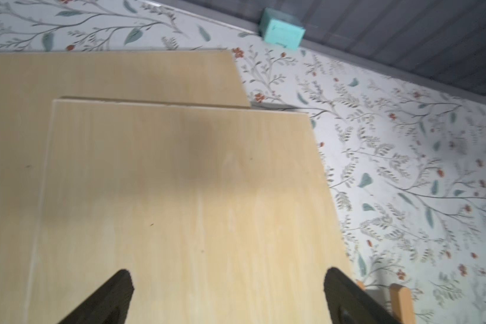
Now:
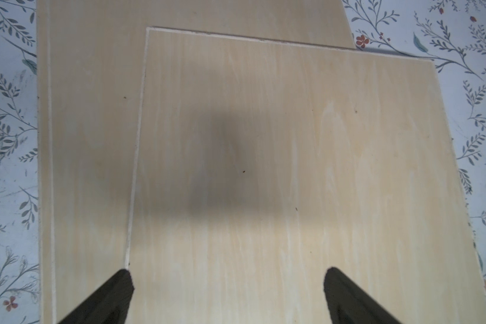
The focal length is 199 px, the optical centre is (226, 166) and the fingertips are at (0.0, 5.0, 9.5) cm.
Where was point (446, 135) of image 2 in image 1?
[321, 170]
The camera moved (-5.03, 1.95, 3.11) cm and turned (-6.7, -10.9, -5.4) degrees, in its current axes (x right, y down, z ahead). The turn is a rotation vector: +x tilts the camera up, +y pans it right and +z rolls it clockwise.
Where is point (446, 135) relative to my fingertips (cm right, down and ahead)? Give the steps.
Same point in image 1: (321, 170)
Lens distortion: small
With the camera's turn undone = (321, 170) rotated by (6.7, 10.9, 5.4) degrees = (373, 158)
Parallax in x = 373 - 446 = -73 px
Pixels from centre = 373 - 226 = 147 px
Depth = (focal length × move right - pixels from centre × move ahead) / parallax = (199 × (-5.03) - 147 × 3.11) / (-73) = (-1000.97 - 457.17) / (-73) = -1458.14 / (-73) = 20.0 cm
Right of the camera = (x - centre x) × depth / focal length = (446 - 226) × 20.0 / 199 = 22.1 cm
Down from the camera = (y - centre y) × depth / focal length = (135 - 166) × 20.0 / 199 = -3.1 cm
Offset = (right, down, depth) - fingertips = (22.1, -3.1, 20.0) - (0.0, 5.0, 9.5) = (22.1, -8.1, 10.5) cm
Is that point where the fingertips would close? no
